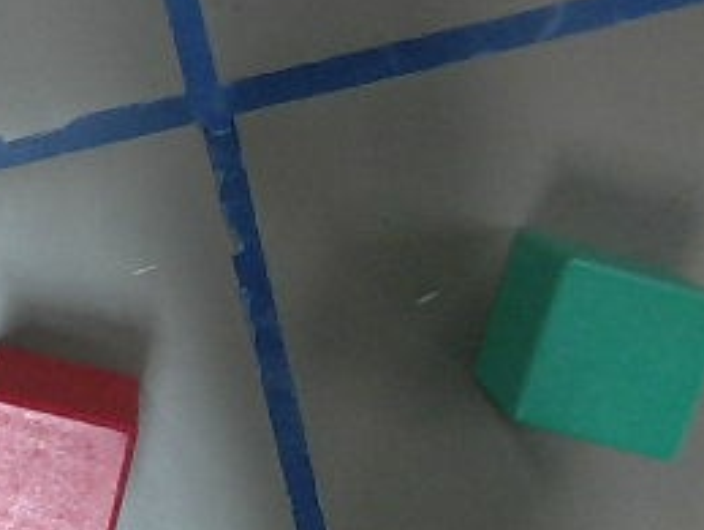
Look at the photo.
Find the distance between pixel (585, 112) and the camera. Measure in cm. Approximately 39.2 centimeters.
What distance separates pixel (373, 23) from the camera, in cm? Around 37.7 centimeters.
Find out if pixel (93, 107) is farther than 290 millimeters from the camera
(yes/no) Yes.
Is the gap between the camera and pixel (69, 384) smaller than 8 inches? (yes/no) No.
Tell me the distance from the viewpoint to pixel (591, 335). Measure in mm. Estimated at 350 millimeters.
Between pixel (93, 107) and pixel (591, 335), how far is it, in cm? 15.5 centimeters
